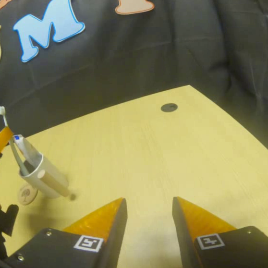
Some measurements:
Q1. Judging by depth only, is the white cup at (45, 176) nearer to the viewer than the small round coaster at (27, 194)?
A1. Yep.

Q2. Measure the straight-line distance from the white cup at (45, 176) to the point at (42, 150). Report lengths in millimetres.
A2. 314 mm.

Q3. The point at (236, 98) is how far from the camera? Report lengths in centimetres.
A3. 56.2 cm.

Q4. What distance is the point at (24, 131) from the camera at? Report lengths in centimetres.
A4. 70.0 cm.

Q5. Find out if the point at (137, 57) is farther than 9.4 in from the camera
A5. Yep.

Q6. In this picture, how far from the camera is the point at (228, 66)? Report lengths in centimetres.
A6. 54.4 cm.

